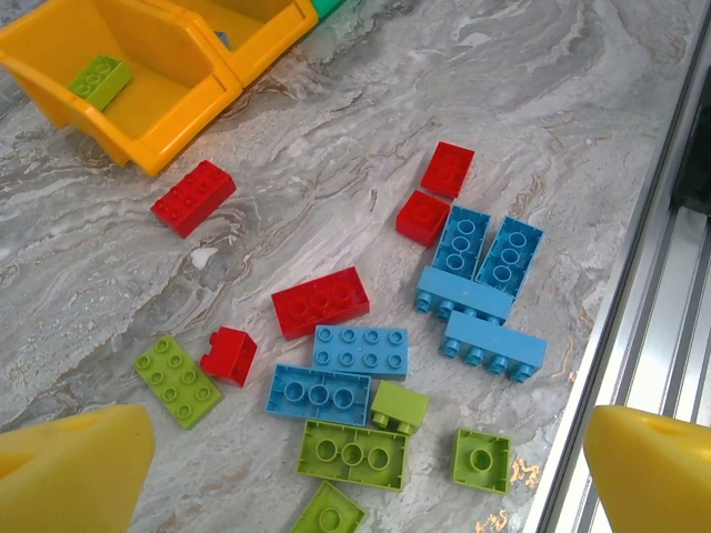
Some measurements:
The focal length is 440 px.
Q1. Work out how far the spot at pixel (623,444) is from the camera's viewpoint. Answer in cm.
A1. 8.0 centimetres.

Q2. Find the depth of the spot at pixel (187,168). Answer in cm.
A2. 39.6 centimetres.

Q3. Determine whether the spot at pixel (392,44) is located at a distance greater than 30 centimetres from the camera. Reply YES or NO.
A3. YES.

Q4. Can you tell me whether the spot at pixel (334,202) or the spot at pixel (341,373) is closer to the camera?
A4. The spot at pixel (341,373).

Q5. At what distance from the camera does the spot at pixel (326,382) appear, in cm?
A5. 29.1 centimetres.

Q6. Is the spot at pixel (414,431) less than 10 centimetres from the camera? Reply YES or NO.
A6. NO.

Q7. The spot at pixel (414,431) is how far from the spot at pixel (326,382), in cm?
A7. 6.5 centimetres.

